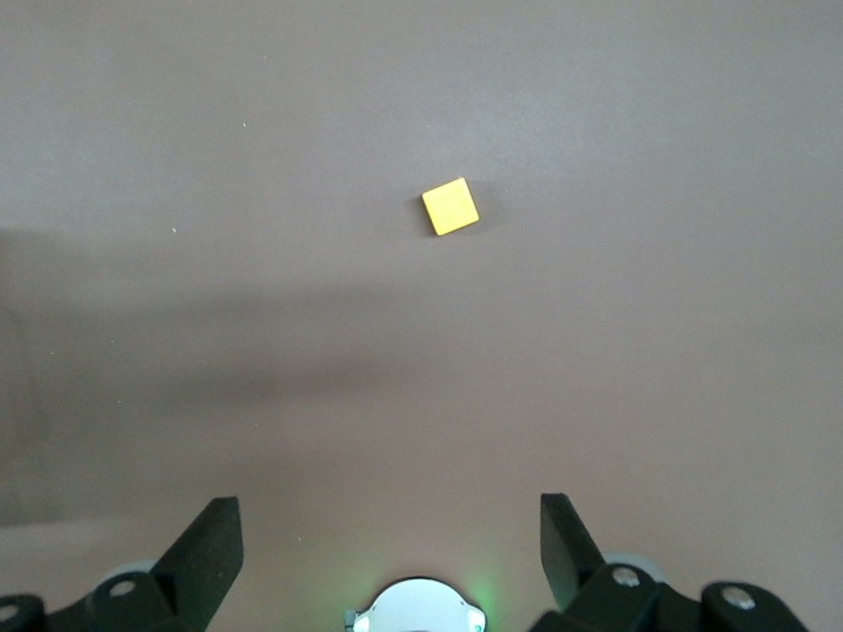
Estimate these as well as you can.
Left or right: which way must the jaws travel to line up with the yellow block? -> The lateral correction needed for the yellow block is to the right.
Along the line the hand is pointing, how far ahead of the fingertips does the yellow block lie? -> Depth-wise, along the approach, the yellow block lies in front of the fingers by 41.8 centimeters.
